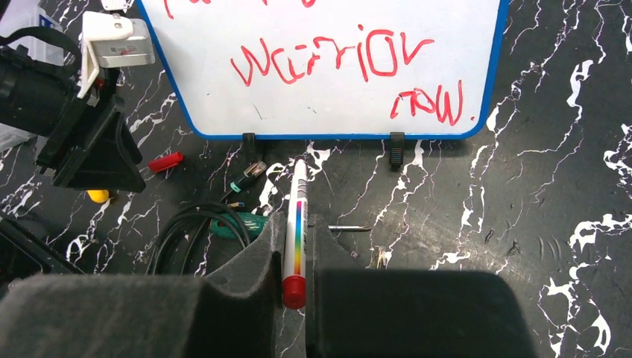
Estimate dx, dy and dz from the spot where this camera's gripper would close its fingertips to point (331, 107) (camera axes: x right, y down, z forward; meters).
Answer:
(0.022, -0.088, 0.154)

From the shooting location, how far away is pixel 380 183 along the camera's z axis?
32.2cm

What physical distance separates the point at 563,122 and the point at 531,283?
150 millimetres

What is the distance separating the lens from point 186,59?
12.14 inches

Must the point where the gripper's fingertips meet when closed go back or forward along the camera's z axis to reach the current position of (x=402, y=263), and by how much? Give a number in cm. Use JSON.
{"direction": "forward", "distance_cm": 14.7}

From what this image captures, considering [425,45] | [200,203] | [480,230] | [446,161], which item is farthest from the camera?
[200,203]

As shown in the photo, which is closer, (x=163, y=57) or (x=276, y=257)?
(x=276, y=257)

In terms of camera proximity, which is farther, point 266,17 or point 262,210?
point 262,210

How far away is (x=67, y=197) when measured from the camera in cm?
42.1

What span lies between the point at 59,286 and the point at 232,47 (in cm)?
29.3

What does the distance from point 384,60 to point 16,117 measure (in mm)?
298

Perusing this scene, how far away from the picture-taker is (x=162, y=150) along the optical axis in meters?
0.40

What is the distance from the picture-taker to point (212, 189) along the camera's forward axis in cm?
36.9

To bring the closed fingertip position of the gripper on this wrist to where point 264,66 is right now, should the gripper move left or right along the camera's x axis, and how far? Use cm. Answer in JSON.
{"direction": "left", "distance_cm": 3.9}

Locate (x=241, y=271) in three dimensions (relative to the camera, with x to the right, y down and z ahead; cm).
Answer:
(-1.8, 2.2, 8.0)

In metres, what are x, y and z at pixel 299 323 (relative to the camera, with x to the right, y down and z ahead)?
(-0.003, 0.022, 0.051)

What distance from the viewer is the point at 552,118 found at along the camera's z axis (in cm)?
29.8

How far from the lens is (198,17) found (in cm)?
28.0

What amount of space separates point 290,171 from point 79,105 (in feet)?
0.64

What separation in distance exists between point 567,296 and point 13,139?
68.7cm

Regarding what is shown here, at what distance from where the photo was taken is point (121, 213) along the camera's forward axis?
1.285ft

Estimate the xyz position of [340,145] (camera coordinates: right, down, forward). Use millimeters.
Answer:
(26, -39, 344)

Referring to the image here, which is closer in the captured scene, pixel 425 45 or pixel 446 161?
pixel 425 45

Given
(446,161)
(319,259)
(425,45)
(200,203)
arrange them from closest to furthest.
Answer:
1. (319,259)
2. (425,45)
3. (446,161)
4. (200,203)

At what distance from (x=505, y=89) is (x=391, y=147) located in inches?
5.23

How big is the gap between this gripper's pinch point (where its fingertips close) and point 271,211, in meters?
0.20

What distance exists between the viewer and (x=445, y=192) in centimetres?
30.4
